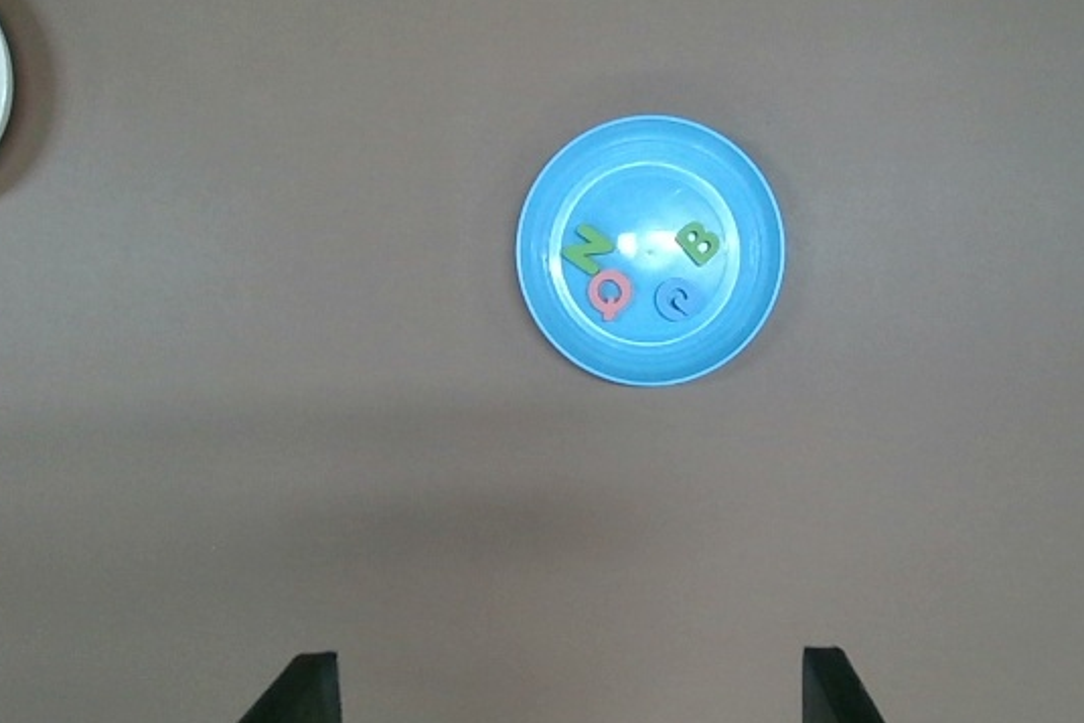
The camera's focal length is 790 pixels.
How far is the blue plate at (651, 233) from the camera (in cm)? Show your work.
Physical size ≈ 19.8 cm
Opposite edges: (650, 116), (650, 385)
Size in the image = 385 − 116 = 269 px
Distance from the camera = focal length × physical size / size in the image = 790 × 19.8 / 269 = 58.1 cm
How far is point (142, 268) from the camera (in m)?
0.611
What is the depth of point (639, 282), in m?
0.595
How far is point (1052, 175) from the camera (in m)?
0.590
